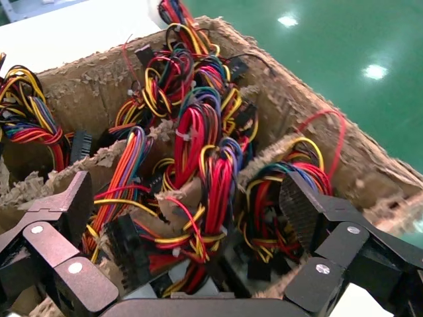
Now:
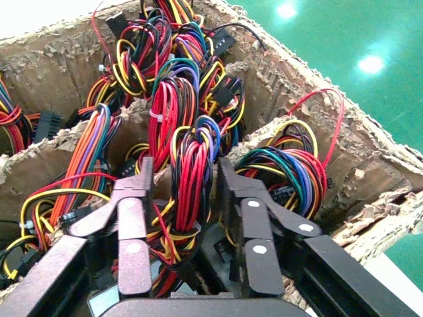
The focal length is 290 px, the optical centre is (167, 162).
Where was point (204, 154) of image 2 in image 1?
[230, 169]
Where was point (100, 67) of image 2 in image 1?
[129, 91]
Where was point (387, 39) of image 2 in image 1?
[389, 48]
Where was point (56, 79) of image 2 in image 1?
[89, 102]
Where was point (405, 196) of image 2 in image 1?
[399, 203]
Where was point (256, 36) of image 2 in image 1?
[266, 64]
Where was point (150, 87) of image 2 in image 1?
[175, 109]
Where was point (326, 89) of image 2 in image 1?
[328, 111]
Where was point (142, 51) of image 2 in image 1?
[167, 79]
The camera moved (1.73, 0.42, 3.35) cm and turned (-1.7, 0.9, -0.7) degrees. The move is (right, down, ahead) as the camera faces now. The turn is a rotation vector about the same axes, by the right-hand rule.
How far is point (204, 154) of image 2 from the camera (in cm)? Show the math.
In image 1: (230, 169)
Lens distortion: small
With the camera's turn undone = (230, 169) rotated by (1.7, -0.9, 0.7) degrees = (225, 161)
Shift in x = 225 - 204 = 21 px
Pixels from centre = 225 - 167 = 58 px
Depth = (focal length * move right - pixels from centre * move ahead) / shift = (290 * 1.73 - 58 * 3.35) / 21 = (501.7 - 194.3) / 21 = 307.4 / 21 = 14.6 cm
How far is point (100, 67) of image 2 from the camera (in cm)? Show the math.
In image 1: (129, 91)
Lens distortion: small
With the camera's turn undone = (129, 91) rotated by (1.7, -0.9, 0.7) degrees = (125, 81)
Shift in x = 125 - 100 = 25 px
Pixels from centre = 125 - 167 = -42 px
Depth = (focal length * move right - pixels from centre * move ahead) / shift = (290 * 1.73 - (-42) * 3.35) / 25 = (501.7 - (-140.7)) / 25 = 642.4 / 25 = 25.7 cm
